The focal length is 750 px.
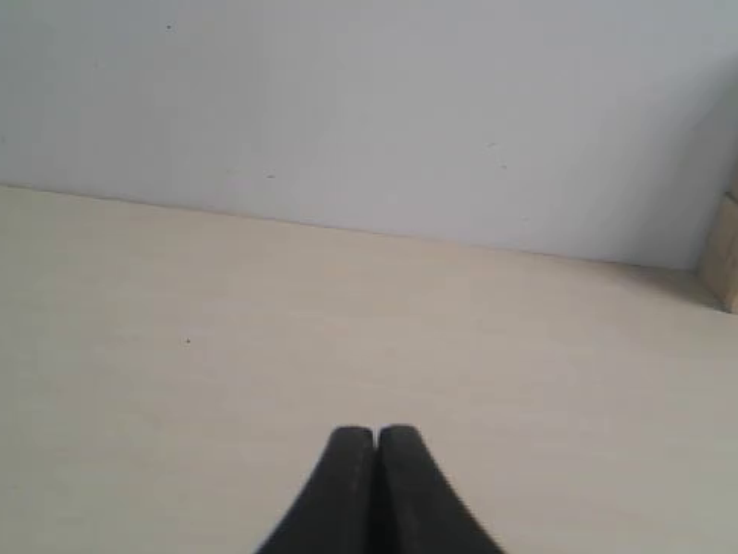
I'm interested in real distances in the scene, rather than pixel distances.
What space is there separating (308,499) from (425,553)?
0.69 inches

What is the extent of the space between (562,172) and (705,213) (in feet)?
0.413

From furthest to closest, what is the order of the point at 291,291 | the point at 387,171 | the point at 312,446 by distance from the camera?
1. the point at 387,171
2. the point at 291,291
3. the point at 312,446

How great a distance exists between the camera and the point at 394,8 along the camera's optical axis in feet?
1.852

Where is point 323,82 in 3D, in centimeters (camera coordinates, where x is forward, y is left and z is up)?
(59.9, 3.6, 15.5)

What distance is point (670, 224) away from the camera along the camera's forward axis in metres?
0.636

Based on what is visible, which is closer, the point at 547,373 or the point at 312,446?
the point at 312,446

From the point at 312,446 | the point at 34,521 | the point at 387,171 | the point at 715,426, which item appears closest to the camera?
the point at 34,521

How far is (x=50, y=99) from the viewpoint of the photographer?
24.85 inches

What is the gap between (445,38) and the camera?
573mm

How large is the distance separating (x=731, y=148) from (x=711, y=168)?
21mm

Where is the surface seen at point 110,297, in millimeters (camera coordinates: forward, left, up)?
(528, 181, -14)

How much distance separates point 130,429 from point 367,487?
34.8 centimetres

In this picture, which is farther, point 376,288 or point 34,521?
point 376,288

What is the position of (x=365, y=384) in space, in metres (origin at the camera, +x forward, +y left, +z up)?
(0.469, 0.002, -0.067)

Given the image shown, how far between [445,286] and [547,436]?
7.00 inches

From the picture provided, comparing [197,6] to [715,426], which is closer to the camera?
[715,426]

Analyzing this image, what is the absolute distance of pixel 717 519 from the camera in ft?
1.304

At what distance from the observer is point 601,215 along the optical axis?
0.636 meters

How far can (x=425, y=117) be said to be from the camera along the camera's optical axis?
0.605 metres

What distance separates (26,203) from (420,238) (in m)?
0.339

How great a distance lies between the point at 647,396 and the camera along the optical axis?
1.606 feet

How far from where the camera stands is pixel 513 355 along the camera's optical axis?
0.514 metres
